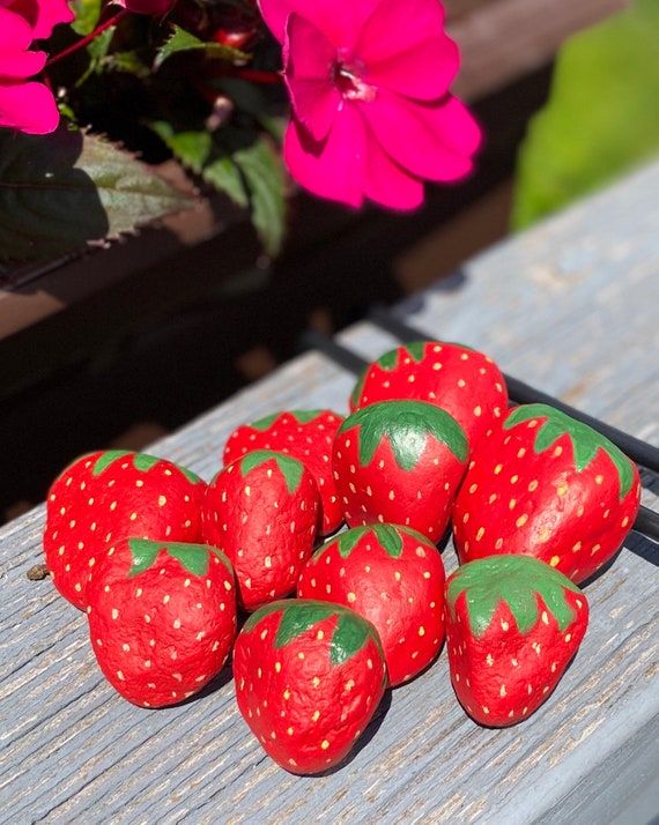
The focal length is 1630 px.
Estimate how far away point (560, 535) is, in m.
0.360
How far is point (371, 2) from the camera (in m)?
0.399
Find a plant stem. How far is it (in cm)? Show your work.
Pixel: (87, 38)
Opposite edges: (46, 66), (127, 10)
Span in pixels = √((127 - 46)² + (66 - 10)²) = 98 px
Actual span ≈ 2.4 cm
Depth = focal length · actual span / span in pixels = 1630 · 2.4 / 98 = 39.9 cm
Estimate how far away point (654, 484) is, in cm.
42.2
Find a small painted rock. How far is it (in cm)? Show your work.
Pixel: (546, 495)
Opposite edges: (460, 492), (638, 495)
Span in pixels = √((638 - 460)² + (495 - 492)²) = 178 px
Actual span ≈ 4.0 cm
Depth = focal length · actual span / span in pixels = 1630 · 4.0 / 178 = 36.6 cm
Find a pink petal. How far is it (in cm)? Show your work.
Pixel: (310, 75)
Opposite edges: (298, 15), (321, 139)
Span in pixels = √((321 - 298)² + (139 - 15)²) = 126 px
Actual span ≈ 3.0 cm
Depth = focal length · actual span / span in pixels = 1630 · 3.0 / 126 = 38.8 cm
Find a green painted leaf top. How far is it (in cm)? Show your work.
Pixel: (511, 592)
Opposite edges: (449, 587), (580, 592)
Span in pixels = √((580 - 449)² + (592 - 587)²) = 131 px
Actual span ≈ 2.8 cm
Depth = focal length · actual span / span in pixels = 1630 · 2.8 / 131 = 34.8 cm
